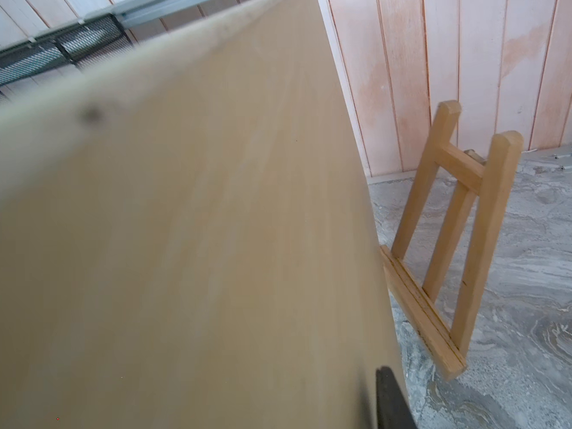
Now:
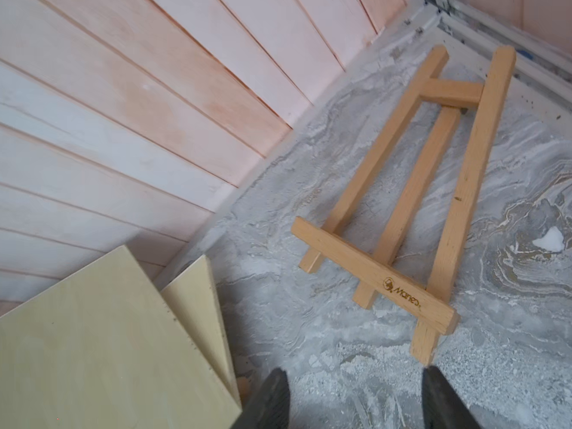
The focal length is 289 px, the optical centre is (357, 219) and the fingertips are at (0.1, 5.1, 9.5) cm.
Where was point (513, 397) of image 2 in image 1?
[519, 406]
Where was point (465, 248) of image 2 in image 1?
[528, 308]
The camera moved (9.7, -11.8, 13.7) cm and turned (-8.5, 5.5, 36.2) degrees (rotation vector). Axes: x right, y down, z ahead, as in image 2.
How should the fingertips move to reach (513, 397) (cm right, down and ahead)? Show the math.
Same point in image 1: (519, 406)
Lens distortion: small
Without the rotation = (519, 406) rotated by (8.5, -5.5, -36.2) degrees = (536, 238)
Disparity in y = 238 - 397 = -159 px
Pixels from centre = 238 - 219 = 19 px
Depth = (focal length * move down - pixels from centre * move ahead) / disparity = (289 * (-11.8) - 19 * 13.7) / (-159) = (-3410.2 - 260.3) / (-159) = -3670.5 / (-159) = 23.1 cm
Right of the camera: about 12.6 cm
Down from the camera: about 13.4 cm
From the fingertips = (right, down, depth) - fingertips = (12.6, 13.4, 23.1) - (0.1, 5.1, 9.5) = (12.5, 8.3, 13.6) cm
Is that point where the fingertips would close? no
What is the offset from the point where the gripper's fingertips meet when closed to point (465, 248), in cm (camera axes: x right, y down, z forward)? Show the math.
Same point in image 1: (528, 308)
Lens distortion: small, but non-square pixels can throw off triangulation
Depth: about 27.7 cm
Right of the camera: about 10.4 cm
Down from the camera: about 2.6 cm
From the fingertips = (right, down, depth) - fingertips = (10.4, 2.6, 27.7) - (0.1, 5.1, 9.5) = (10.3, -2.5, 18.2) cm
Is that point where the fingertips would close? no
